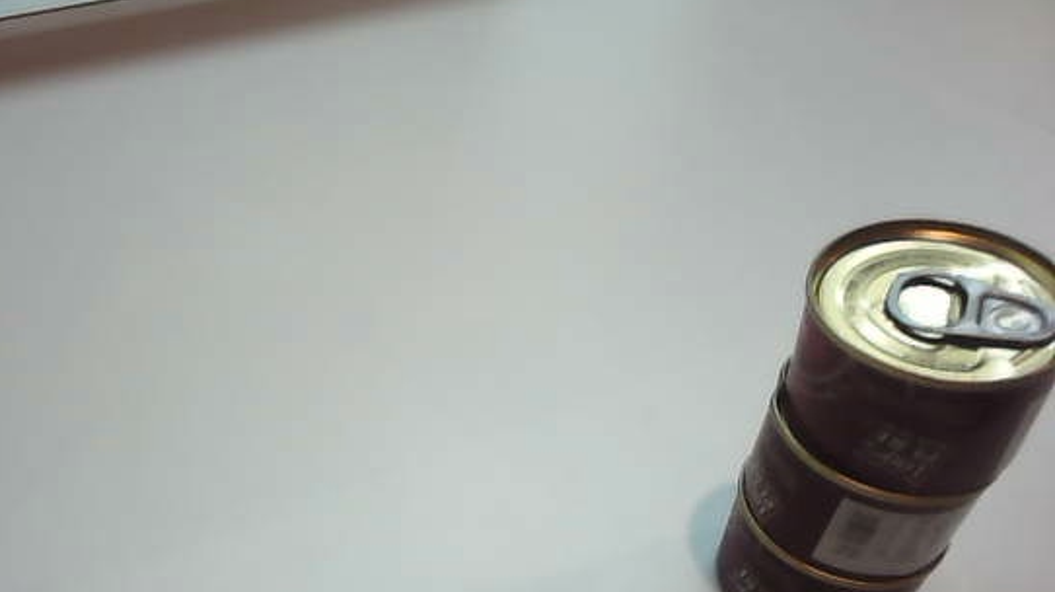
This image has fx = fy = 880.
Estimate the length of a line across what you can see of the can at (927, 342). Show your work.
Real size ≈ 6.2 cm
Opposite edges: (896, 491), (953, 225)
Size in the image = √((953 − 896)² + (491 − 225)²) = 272 px
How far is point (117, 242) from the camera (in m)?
0.393
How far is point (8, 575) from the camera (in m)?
0.266
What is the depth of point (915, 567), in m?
0.221
